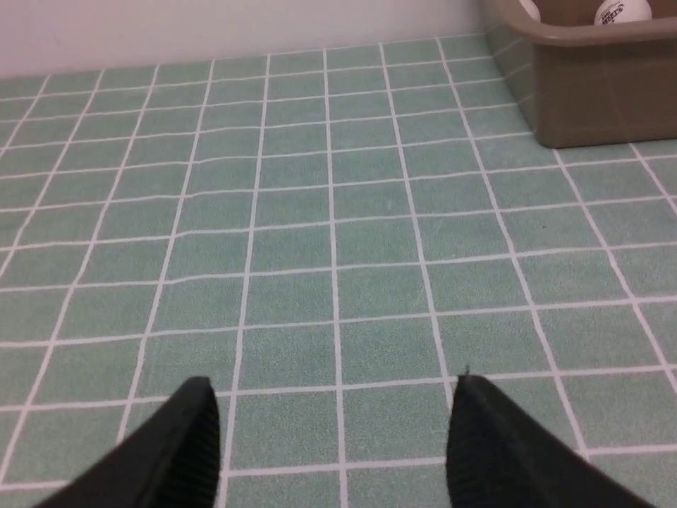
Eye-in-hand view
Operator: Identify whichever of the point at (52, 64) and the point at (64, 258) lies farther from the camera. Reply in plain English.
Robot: The point at (52, 64) is the farther one.
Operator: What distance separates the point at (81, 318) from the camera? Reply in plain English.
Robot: Its depth is about 32.9 centimeters.
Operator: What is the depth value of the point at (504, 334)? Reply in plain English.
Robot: About 30.4 centimeters.
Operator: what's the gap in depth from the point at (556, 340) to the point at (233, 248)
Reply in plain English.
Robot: 6.4 centimeters more distance.
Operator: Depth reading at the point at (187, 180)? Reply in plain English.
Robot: Roughly 41.9 centimeters.
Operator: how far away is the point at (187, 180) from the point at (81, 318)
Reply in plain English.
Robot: Just about 12.6 centimeters.
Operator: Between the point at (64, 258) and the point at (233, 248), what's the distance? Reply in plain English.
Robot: Best guess: 9.9 centimeters.
